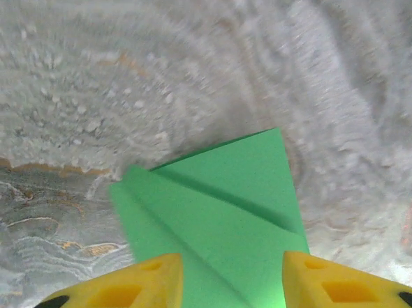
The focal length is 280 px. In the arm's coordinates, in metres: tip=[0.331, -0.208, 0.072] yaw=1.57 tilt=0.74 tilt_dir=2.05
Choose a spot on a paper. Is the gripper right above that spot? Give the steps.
Paper: pixel (224, 213)
Spot straight below the gripper: (160, 223)
Offset right in the image ≈ 0.031 m
Offset up in the image ≈ 0.002 m
Image right, in the arm's axes = (cos(yaw), sin(yaw)) = (cos(1.57), sin(1.57)) = (0.001, 1.000)
Image up, in the arm's axes = (-sin(yaw), cos(yaw)) = (-1.000, 0.001)
Move = offset right * image right + offset up * image up = 0.031 * (0.001, 1.000) + 0.002 * (-1.000, 0.001) = (-0.002, 0.031) m
Target = tip + move = (0.331, -0.208) + (-0.002, 0.031) = (0.329, -0.177) m
Length of the move = sqrt((-0.002)^2 + 0.031^2) = 0.031 m
Lined up (within 0.02 m)? 0.031 >= 0.02, so no
